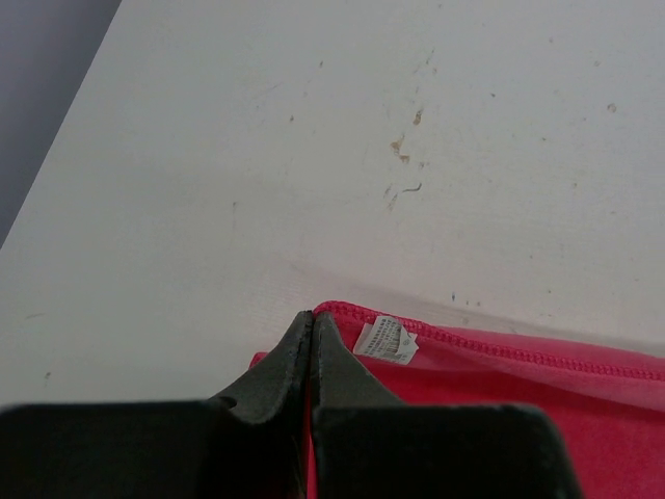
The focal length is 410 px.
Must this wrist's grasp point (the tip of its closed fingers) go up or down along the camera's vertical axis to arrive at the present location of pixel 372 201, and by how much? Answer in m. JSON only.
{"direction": "up", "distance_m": 0.065}

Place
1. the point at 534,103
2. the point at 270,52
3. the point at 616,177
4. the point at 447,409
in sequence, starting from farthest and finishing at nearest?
the point at 270,52, the point at 534,103, the point at 616,177, the point at 447,409

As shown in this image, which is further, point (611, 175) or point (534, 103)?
point (534, 103)

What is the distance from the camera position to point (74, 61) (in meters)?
0.39

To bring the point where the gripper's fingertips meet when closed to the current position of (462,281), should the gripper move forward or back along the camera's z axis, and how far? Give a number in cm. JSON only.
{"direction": "forward", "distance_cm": 14.8}

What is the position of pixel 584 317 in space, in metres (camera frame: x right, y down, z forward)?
(0.174, 0.046, 0.284)

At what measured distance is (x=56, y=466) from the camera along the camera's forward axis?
0.099 ft

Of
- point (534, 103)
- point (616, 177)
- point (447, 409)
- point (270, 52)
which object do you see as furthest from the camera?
point (270, 52)

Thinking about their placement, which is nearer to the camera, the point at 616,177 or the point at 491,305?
the point at 491,305

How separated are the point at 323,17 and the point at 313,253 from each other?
0.771 feet

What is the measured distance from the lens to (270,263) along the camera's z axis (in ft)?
1.01

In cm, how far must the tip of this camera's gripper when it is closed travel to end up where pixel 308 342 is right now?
3.5

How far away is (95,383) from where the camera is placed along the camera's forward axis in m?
0.29

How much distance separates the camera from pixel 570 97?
13.41 inches

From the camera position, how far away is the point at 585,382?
272mm

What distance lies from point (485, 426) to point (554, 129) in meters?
0.36

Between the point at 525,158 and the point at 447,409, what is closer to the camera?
the point at 447,409

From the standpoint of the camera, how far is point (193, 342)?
0.29m

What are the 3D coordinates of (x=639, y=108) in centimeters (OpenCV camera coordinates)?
(25.1, -12.0, 33.4)

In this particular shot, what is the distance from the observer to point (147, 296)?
30.4 centimetres

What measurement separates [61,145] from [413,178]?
30.6 centimetres

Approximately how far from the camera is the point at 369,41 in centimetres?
36.9

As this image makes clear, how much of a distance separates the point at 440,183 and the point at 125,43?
1.071 feet

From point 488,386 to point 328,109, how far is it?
0.830 ft

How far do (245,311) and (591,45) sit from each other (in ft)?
1.23

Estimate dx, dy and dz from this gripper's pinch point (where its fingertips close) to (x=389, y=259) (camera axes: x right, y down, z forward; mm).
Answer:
(46, -19, 156)

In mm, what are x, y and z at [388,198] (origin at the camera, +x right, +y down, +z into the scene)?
(38, -43, 320)
